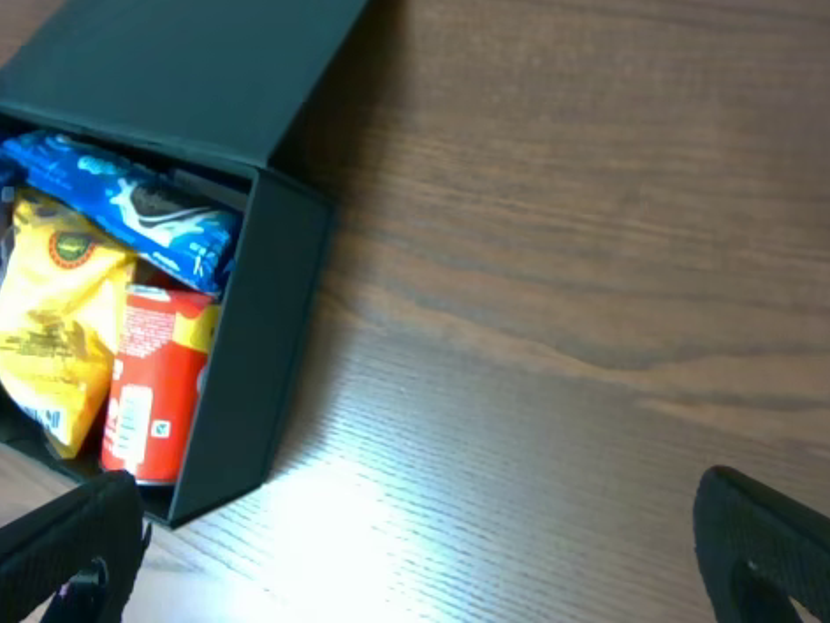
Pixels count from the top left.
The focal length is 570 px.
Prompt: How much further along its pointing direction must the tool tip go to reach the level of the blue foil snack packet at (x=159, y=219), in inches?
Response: 7.9 in

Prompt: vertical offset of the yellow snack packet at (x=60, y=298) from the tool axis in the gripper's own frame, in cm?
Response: 5.5 cm down

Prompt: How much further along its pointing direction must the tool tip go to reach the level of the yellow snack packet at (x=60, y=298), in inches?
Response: 8.3 in

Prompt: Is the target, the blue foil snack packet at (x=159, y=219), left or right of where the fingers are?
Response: Left

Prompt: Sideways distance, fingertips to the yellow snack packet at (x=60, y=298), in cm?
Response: 19.3 cm to the left

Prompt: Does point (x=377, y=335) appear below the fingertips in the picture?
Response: No

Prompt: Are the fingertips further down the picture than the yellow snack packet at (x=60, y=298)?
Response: Yes

